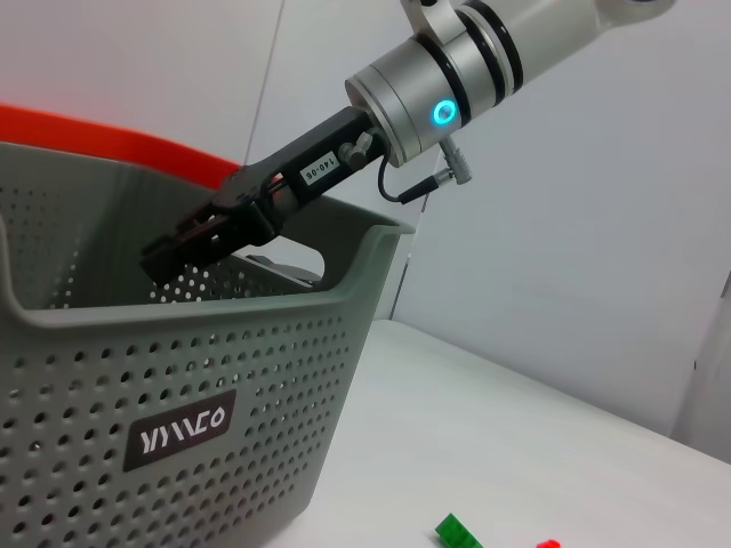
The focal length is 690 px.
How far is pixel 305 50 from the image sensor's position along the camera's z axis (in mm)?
677

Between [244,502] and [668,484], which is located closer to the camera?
[244,502]

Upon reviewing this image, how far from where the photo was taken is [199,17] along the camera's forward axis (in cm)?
55.9

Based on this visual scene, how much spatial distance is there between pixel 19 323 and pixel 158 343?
6.1cm

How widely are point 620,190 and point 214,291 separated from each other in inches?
22.90

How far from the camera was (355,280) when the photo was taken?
36.2cm

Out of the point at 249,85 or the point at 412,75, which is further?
the point at 249,85

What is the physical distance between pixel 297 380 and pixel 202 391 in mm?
75

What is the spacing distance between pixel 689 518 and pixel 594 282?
35.0 centimetres

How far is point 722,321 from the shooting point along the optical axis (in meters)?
0.840

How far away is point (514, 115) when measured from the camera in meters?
0.936

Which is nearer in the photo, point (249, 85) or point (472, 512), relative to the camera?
point (472, 512)

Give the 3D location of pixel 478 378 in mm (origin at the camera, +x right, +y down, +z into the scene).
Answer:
(147, 123, 854)

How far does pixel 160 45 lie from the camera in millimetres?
538

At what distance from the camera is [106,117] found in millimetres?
519

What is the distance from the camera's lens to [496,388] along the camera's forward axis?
32.80 inches

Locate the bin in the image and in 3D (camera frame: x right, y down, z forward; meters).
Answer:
(263, 394), at (-0.045, 0.055, 0.332)

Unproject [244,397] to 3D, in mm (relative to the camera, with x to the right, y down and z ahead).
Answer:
(-52, 55, 319)
